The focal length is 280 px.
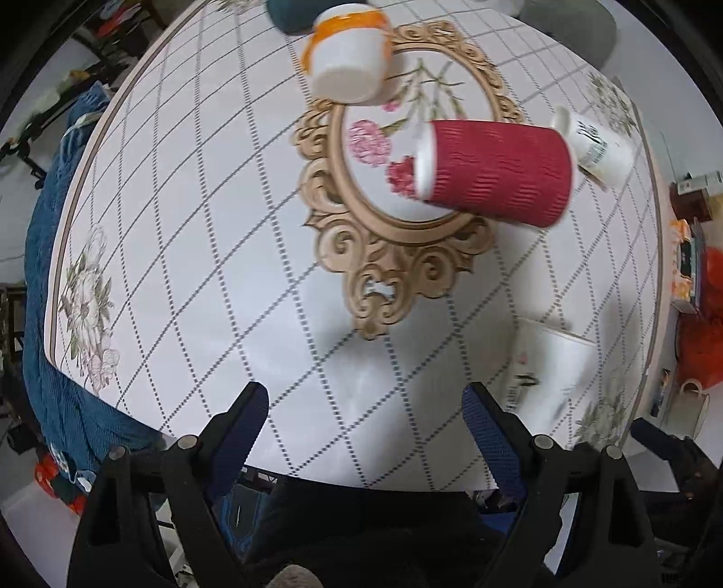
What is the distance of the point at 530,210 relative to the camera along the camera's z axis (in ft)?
0.537

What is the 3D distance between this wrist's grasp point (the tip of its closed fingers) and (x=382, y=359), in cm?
8.6

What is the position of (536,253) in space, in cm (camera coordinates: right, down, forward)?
(16.0, -5.0, 21.9)

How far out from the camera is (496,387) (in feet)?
0.724

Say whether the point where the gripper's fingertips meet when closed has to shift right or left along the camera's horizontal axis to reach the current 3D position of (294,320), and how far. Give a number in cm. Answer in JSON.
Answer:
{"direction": "left", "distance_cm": 5.4}

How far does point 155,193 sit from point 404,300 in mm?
260

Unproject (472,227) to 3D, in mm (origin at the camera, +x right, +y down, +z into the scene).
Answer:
(92, -67, 216)

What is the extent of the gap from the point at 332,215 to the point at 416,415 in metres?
0.178

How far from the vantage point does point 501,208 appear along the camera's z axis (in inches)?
6.80

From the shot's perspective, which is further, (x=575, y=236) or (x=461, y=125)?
(x=575, y=236)

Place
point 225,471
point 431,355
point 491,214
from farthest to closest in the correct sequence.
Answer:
point 431,355 > point 491,214 > point 225,471

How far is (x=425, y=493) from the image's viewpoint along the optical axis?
0.237 m

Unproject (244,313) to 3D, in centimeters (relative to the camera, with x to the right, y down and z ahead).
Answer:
(-9.6, 0.5, 20.8)

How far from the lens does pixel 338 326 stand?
0.212m

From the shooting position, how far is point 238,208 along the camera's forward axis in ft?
0.672

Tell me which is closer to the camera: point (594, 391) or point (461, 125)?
point (461, 125)

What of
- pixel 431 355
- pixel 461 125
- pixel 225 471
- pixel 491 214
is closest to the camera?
pixel 225 471

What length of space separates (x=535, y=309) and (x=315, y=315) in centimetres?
19.5

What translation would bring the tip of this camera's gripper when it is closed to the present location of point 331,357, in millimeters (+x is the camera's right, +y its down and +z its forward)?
(-25, 5, 82)

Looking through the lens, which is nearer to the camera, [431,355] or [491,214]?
[491,214]

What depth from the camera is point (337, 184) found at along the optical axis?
0.209 meters

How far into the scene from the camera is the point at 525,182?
14.8 centimetres

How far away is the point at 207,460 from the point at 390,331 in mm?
168

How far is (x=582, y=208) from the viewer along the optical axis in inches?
8.68

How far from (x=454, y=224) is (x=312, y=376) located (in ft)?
0.559

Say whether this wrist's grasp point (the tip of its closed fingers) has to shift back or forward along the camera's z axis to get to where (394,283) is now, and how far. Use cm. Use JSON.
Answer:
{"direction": "forward", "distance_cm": 8.4}

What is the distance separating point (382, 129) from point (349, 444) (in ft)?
0.904
